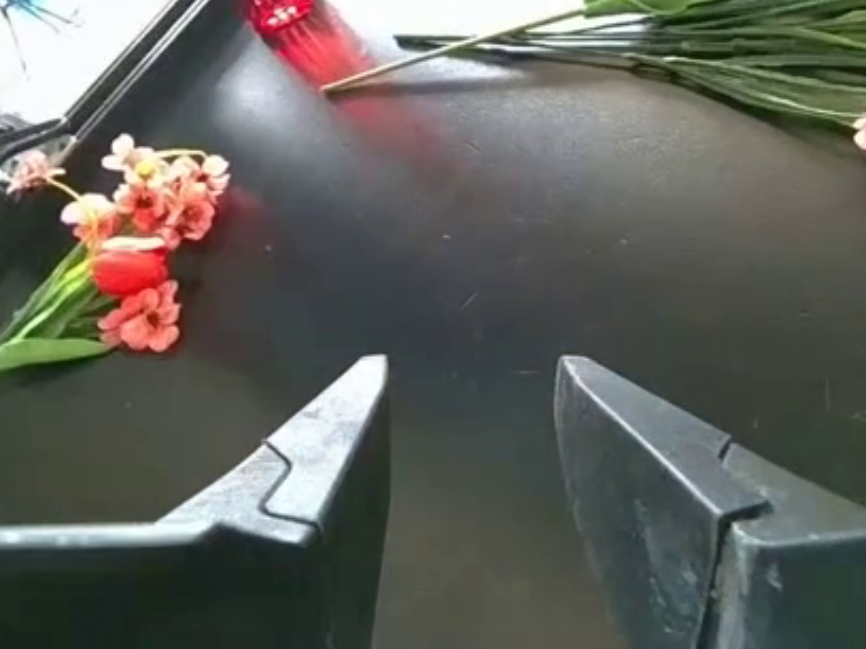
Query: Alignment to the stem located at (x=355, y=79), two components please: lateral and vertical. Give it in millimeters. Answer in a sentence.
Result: Shift it 57 mm left and 11 mm up.
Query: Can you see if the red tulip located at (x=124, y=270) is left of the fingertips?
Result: yes
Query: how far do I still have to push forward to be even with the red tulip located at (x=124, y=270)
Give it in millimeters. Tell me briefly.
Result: 284 mm ahead.
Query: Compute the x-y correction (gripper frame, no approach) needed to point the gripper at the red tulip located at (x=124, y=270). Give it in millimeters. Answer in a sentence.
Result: It's 188 mm left and 89 mm down in the gripper's frame.
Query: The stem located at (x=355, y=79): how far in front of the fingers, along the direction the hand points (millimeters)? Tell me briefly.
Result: Still 378 mm.
